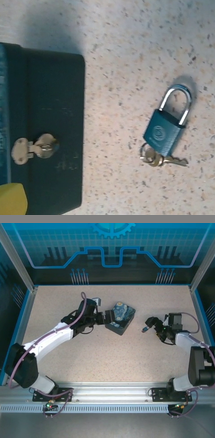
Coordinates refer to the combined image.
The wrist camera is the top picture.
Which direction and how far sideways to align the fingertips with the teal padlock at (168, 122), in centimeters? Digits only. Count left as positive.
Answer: -2.1
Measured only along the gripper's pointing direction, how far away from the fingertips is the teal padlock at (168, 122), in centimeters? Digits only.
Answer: 5.9
